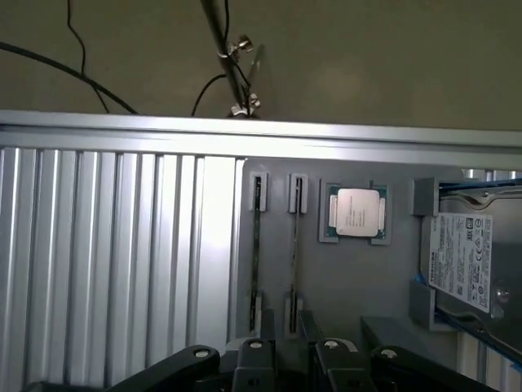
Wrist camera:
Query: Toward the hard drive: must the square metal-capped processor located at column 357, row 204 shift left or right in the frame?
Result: right
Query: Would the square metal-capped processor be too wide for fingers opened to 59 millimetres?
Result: nope
